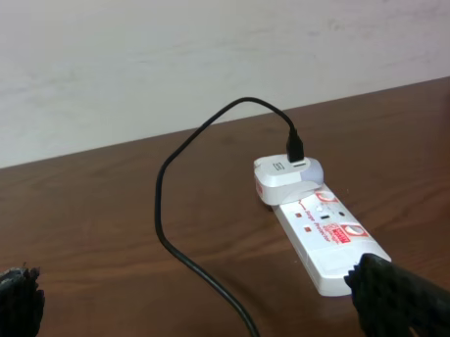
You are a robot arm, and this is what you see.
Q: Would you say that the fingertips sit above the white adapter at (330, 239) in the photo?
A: no
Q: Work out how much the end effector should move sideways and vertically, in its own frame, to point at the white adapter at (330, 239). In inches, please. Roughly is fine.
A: right 5 inches; down 4 inches
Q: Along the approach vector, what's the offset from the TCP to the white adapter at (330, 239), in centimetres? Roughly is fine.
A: 16 centimetres
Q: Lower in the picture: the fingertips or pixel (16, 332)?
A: pixel (16, 332)
